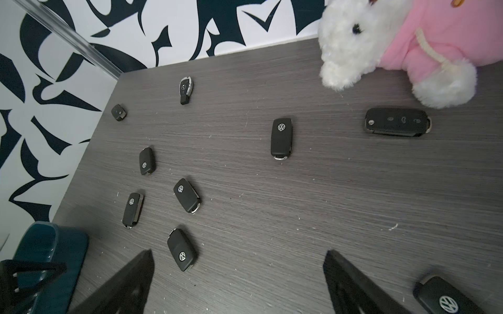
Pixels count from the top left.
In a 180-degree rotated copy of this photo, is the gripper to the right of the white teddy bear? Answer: yes
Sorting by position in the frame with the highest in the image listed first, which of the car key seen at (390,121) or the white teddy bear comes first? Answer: the white teddy bear
